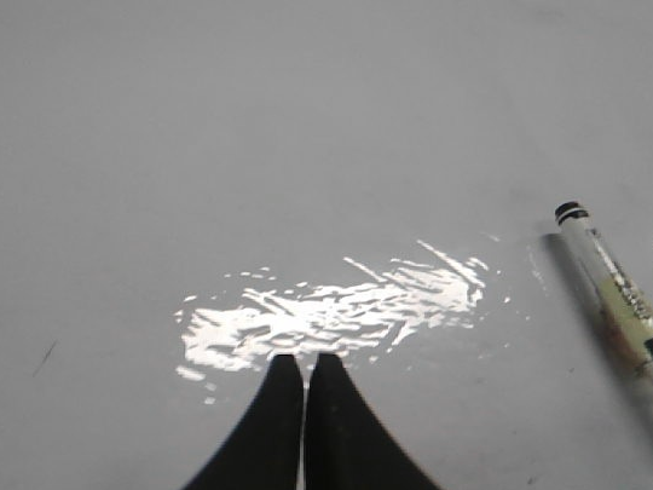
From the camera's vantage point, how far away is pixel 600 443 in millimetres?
252

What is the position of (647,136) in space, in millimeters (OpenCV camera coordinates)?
(199, -68, 380)

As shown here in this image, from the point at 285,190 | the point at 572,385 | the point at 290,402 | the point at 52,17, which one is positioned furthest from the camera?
the point at 52,17

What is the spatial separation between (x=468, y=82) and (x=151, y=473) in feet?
0.982

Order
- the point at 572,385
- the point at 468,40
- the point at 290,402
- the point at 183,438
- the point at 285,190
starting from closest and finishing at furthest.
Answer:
the point at 290,402, the point at 183,438, the point at 572,385, the point at 285,190, the point at 468,40

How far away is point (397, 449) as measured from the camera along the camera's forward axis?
0.081m

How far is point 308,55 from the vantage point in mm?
383

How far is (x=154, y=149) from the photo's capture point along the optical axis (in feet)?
1.022

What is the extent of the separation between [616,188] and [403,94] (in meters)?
0.134

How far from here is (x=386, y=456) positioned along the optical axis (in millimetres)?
80

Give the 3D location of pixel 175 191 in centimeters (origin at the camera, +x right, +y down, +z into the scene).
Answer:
(-7.6, -2.7, 29.7)

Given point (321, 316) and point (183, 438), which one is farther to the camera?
point (321, 316)

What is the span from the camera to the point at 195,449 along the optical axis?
0.748 feet

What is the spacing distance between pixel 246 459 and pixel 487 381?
20.5 centimetres

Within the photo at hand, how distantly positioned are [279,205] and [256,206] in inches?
0.47

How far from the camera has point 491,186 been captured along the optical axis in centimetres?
33.4

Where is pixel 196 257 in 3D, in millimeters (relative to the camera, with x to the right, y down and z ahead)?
(-61, 6, 276)

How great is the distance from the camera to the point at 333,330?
266 millimetres

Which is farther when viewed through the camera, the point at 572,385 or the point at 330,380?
the point at 572,385

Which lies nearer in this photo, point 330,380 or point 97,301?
point 330,380

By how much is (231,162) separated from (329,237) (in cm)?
6.9

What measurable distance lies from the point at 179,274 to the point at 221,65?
154 millimetres

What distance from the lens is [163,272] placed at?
26.8 centimetres
